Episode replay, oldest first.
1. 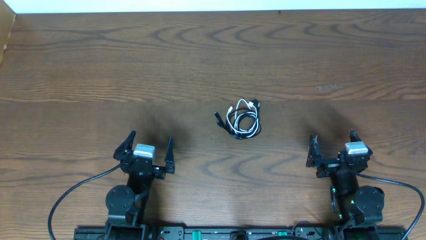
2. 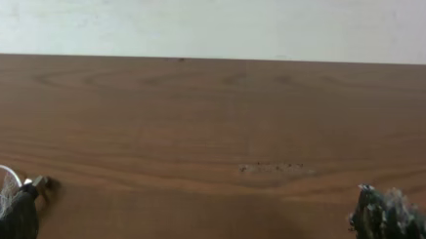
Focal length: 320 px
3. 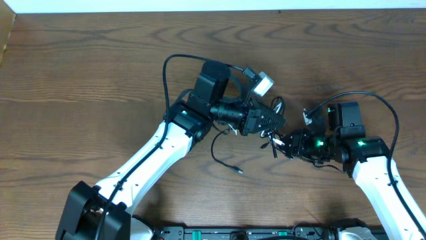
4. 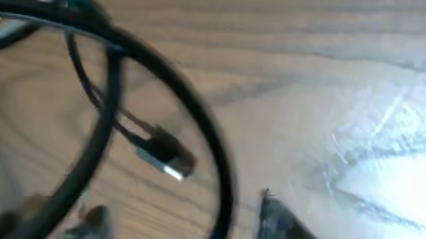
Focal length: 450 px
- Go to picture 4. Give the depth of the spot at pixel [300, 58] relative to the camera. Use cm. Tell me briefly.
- The spot at pixel [300, 58] sits 19.3 cm from the camera.
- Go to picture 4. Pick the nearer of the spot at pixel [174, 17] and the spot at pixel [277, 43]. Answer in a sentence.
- Of the spot at pixel [277, 43] and the spot at pixel [174, 17], the one nearer the lens is the spot at pixel [277, 43].
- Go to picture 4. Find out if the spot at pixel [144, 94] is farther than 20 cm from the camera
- Yep.
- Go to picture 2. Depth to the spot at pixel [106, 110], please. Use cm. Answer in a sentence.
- From the lens, the spot at pixel [106, 110] is about 44.7 cm away.
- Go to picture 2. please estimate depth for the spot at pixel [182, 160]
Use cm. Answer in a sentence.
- The spot at pixel [182, 160] appears at a camera distance of 36.6 cm.
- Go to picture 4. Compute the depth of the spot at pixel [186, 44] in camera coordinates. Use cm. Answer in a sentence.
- From where the picture was taken, the spot at pixel [186, 44] is about 22.9 cm away.
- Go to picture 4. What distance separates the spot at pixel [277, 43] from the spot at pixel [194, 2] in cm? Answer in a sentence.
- Between the spot at pixel [277, 43] and the spot at pixel [194, 2], the distance is 4.8 cm.
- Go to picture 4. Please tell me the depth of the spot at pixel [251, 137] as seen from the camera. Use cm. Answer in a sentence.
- The distance between the lens and the spot at pixel [251, 137] is 22.4 cm.
